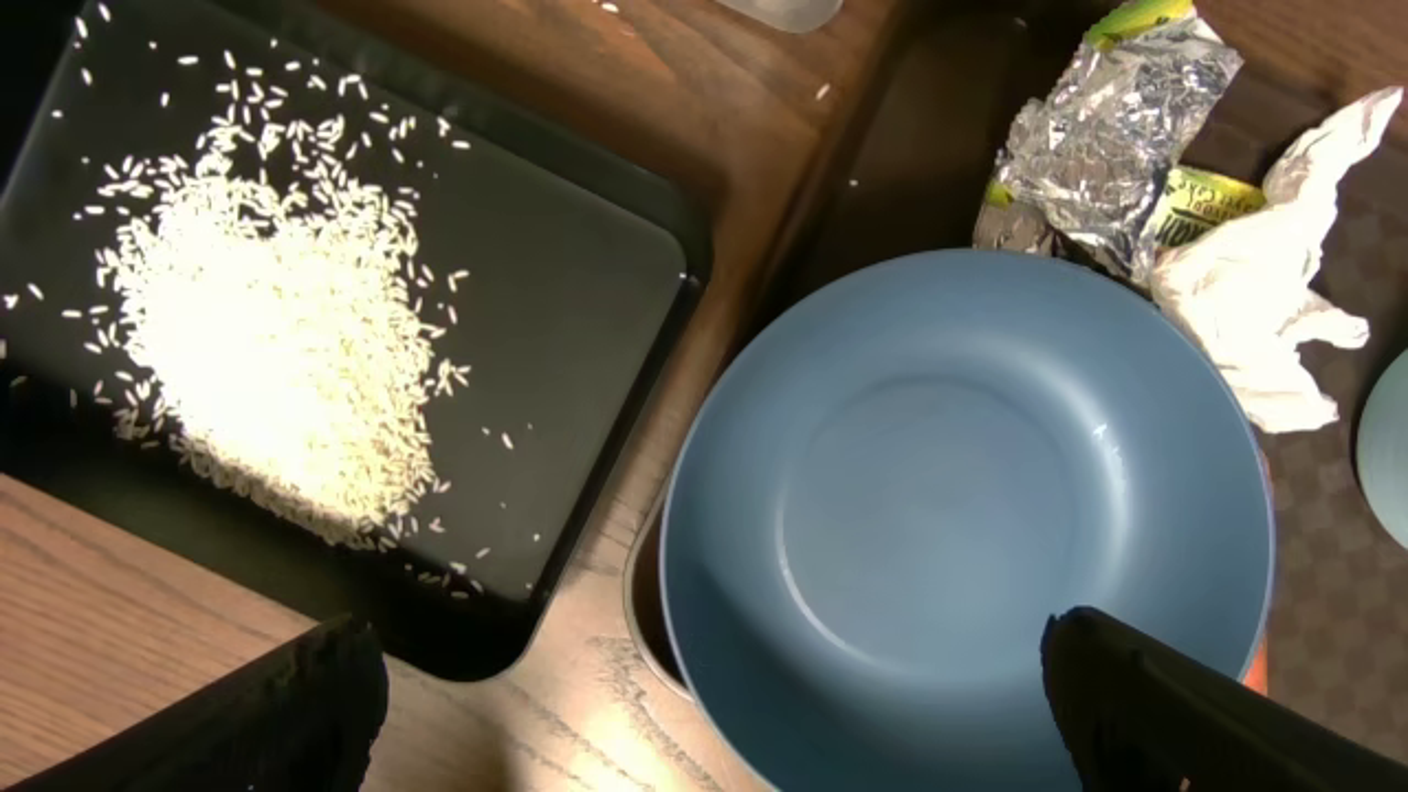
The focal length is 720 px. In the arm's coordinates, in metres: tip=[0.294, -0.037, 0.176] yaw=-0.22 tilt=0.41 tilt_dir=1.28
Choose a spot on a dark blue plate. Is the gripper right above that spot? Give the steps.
Dark blue plate: at (971, 465)
Going straight down, the gripper lands at: (694, 481)
Gap right in the image ≈ 0.107 m
Gap up in the image ≈ 0.000 m
Image right, in the arm's axes = (cos(yaw), sin(yaw)) = (cos(-0.22), sin(-0.22)) = (0.976, -0.218)
Image up, in the arm's axes = (-sin(yaw), cos(yaw)) = (0.218, 0.976)
Move = gap right × image right + gap up × image up = 0.107 × (0.976, -0.218) + 0.000 × (0.218, 0.976) = (0.104, -0.023) m
Target = tip + move = (0.294, -0.037) + (0.104, -0.023) = (0.398, -0.060) m
Length of the move = √(0.104² + (-0.023)²) = 0.107 m
Lined up (within 0.02 m)? 0.107 ≥ 0.02, so no
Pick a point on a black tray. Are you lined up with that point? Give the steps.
Black tray: at (575, 234)
Going straight down, the gripper lands at: (694, 481)
Gap right in the image ≈ -0.045 m
Gap up in the image ≈ 0.087 m
Image right, in the arm's axes = (cos(yaw), sin(yaw)) = (cos(-0.22), sin(-0.22)) = (0.976, -0.218)
Image up, in the arm's axes = (-sin(yaw), cos(yaw)) = (0.218, 0.976)
Move = gap right × image right + gap up × image up = -0.045 × (0.976, -0.218) + 0.087 × (0.218, 0.976) = (-0.025, 0.095) m
Target = tip + move = (0.294, -0.037) + (-0.025, 0.095) = (0.269, 0.058) m
Length of the move = √((-0.025)² + 0.095²) = 0.098 m
Lined up (within 0.02 m)? 0.098 ≥ 0.02, so no
